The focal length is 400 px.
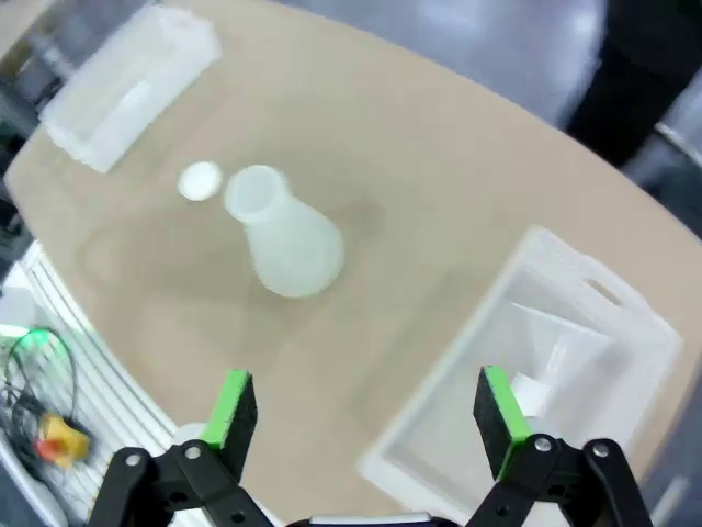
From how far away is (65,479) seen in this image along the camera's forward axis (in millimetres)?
528

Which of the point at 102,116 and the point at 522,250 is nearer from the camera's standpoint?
the point at 522,250

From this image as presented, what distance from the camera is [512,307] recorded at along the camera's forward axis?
414 millimetres

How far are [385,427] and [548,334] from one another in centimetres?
20.6

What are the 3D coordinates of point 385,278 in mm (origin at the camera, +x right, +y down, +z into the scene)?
(36, 8, 439)

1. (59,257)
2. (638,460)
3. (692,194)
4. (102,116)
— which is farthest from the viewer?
(692,194)

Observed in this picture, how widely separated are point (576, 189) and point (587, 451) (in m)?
0.45

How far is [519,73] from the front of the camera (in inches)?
58.26

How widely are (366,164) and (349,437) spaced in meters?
0.32

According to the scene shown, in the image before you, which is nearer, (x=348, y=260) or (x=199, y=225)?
(x=348, y=260)

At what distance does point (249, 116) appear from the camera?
0.53m

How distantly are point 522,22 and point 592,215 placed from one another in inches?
67.40

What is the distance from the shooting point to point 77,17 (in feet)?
6.36

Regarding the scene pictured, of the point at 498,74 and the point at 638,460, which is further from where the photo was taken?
the point at 498,74

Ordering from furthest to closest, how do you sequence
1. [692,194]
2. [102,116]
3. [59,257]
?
[692,194], [102,116], [59,257]

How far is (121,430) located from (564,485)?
2.235 feet

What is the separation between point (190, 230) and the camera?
19.12 inches

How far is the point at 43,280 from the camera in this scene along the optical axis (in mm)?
646

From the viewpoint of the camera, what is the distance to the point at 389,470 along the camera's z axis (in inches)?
12.85

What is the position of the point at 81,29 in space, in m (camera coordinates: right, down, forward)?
(-1.974, -1.760, 2.007)

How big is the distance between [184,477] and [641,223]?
0.55 metres

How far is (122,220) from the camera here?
506 mm

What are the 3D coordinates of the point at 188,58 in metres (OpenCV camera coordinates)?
(-0.258, -0.332, 0.523)
